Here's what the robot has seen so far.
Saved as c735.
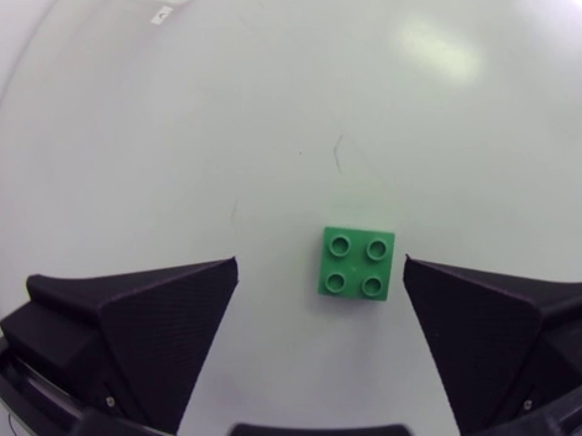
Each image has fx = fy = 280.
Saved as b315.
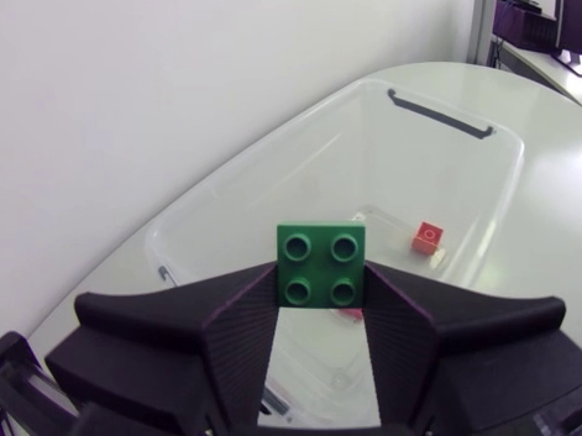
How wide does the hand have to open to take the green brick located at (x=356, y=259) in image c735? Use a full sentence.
The green brick located at (x=356, y=259) in image c735 measures 3.2 centimetres across.
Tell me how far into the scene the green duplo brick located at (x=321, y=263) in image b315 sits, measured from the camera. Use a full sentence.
Seen from the camera, the green duplo brick located at (x=321, y=263) in image b315 lies at a depth of 10.0 centimetres.
